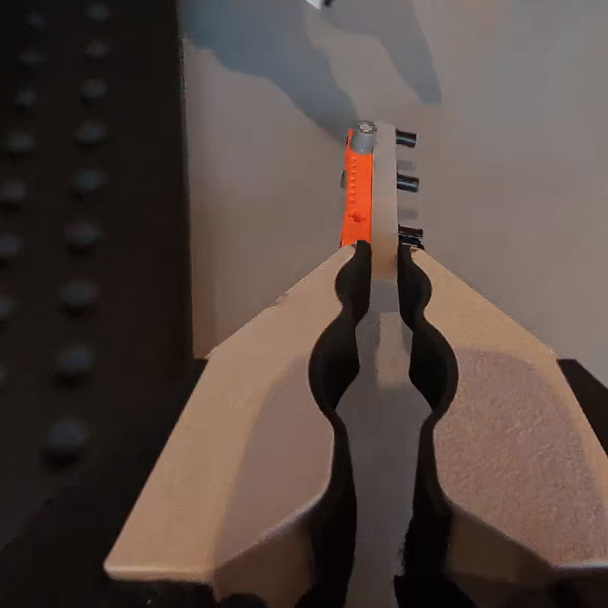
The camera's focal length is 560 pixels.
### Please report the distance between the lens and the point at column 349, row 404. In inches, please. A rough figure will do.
The camera is 7 in from the point at column 349, row 404.

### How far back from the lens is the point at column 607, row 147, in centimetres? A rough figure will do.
21 cm, roughly.

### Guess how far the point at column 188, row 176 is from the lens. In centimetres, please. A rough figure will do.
The depth is 22 cm.

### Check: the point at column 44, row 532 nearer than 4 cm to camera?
no

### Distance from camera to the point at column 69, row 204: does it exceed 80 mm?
yes

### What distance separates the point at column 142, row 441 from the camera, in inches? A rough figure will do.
3 in.

